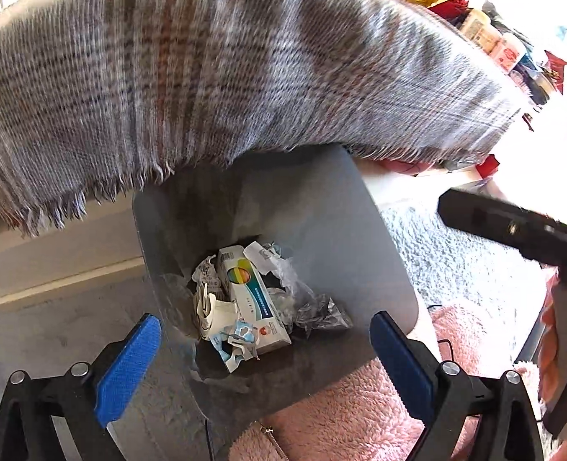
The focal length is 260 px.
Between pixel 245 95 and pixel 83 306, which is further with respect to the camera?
pixel 83 306

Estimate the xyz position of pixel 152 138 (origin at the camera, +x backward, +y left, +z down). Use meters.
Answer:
(-0.131, 0.076, -0.055)

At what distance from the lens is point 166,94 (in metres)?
0.11

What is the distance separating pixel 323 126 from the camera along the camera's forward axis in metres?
0.19

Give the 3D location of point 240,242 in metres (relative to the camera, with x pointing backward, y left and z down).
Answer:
(-0.387, 0.064, 0.018)

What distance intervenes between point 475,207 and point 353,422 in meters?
0.21

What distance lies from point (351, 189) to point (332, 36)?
0.15 metres

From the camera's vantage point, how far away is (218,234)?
13.60 inches

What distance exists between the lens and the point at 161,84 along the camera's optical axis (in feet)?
0.33

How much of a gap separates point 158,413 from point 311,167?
399mm

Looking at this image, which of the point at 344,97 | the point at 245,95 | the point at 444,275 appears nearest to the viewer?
the point at 245,95

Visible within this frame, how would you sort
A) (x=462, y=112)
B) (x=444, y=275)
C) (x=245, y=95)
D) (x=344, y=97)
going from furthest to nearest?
(x=444, y=275) → (x=462, y=112) → (x=344, y=97) → (x=245, y=95)

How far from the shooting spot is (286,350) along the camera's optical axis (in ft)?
0.90

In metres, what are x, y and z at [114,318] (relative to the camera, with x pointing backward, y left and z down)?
(-0.310, 0.251, 0.130)

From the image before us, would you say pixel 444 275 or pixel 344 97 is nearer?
pixel 344 97

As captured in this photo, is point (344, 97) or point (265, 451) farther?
point (265, 451)

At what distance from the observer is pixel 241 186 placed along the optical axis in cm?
26.9

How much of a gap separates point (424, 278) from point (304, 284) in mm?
324

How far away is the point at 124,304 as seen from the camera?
32.2 centimetres

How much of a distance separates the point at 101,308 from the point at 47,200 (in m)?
0.27

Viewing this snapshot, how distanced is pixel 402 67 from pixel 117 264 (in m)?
0.39

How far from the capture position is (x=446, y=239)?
57.8cm

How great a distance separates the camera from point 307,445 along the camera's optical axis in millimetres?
180
